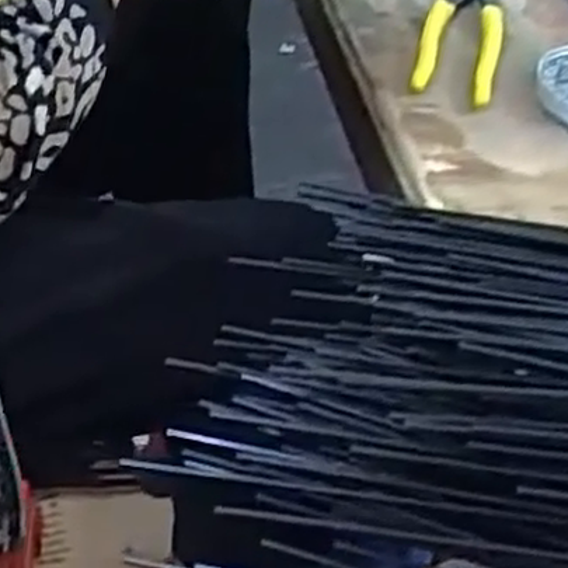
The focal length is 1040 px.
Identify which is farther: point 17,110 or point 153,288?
point 153,288

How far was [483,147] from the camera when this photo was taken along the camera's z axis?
0.55m

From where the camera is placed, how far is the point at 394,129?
553mm

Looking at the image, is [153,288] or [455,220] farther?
[153,288]

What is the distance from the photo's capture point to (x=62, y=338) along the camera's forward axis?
0.60 meters

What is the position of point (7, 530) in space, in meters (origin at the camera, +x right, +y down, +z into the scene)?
(-0.173, 0.154, 0.643)

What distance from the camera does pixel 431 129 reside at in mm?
549

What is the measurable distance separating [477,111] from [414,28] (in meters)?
0.10

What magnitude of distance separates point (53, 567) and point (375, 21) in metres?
0.76

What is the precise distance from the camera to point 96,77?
24.55 inches

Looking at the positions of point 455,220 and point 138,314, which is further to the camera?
point 138,314

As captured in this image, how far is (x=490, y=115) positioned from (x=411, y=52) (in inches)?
2.56

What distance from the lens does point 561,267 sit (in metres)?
0.52

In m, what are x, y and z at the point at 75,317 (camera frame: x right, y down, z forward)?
(-0.121, 0.019, 0.597)

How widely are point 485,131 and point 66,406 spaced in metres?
0.28

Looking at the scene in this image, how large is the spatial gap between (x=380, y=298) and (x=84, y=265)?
0.18 meters

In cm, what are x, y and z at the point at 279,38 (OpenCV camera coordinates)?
(-0.9, -49.0, 209.7)

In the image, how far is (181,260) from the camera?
599 millimetres

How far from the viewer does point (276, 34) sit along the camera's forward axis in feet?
6.90

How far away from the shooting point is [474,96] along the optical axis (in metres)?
0.58

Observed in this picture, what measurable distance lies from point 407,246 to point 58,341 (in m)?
0.21
